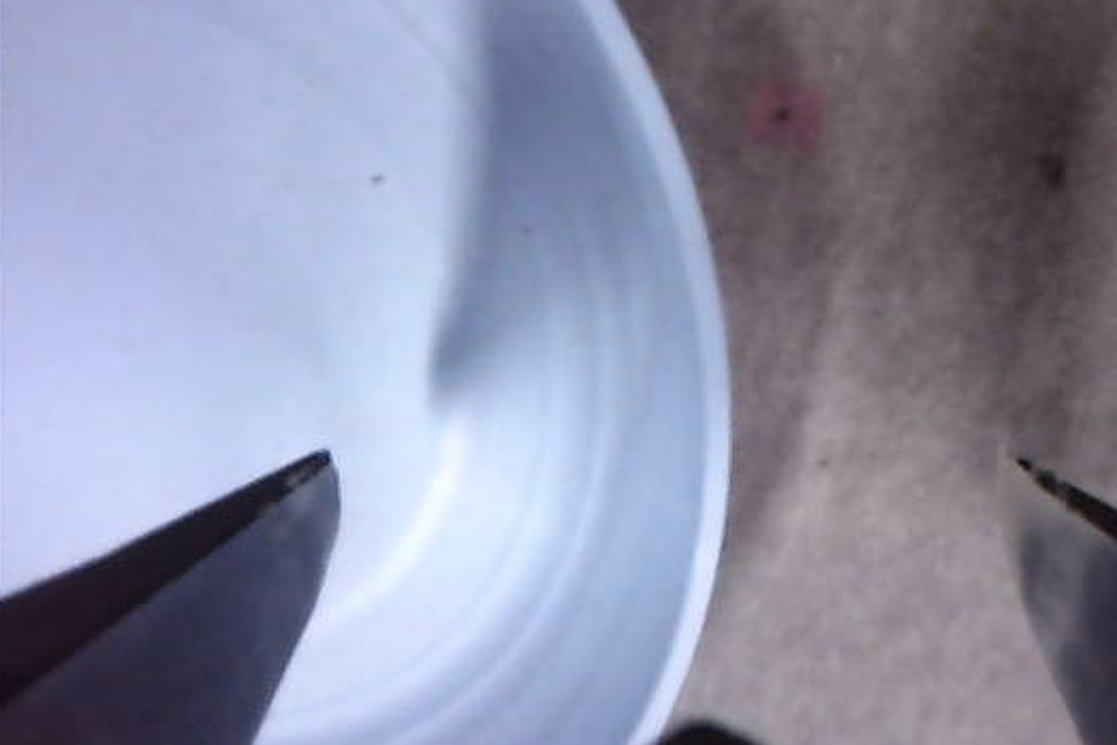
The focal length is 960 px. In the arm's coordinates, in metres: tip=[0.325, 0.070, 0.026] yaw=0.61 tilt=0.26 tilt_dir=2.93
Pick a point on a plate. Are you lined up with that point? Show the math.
Plate: at (342, 184)
Going straight down, the gripper lands at: (688, 479)
Error right in the picture: about -0.057 m
Error up in the picture: about 0.039 m
Picture right, in the arm's axes = (cos(yaw), sin(yaw)) = (cos(0.61), sin(0.61)) = (0.820, 0.573)
Picture up, in the arm's axes = (-sin(yaw), cos(yaw)) = (-0.573, 0.820)
Move = error right * picture right + error up * picture up = -0.057 * (0.820, 0.573) + 0.039 * (-0.573, 0.820) = (-0.069, -0.001) m
Target = tip + move = (0.325, 0.070) + (-0.069, -0.001) = (0.256, 0.069) m
Length of the move = sqrt((-0.069)^2 + (-0.001)^2) = 0.069 m
Lined up (within 0.02 m)? 0.069 >= 0.02, so no
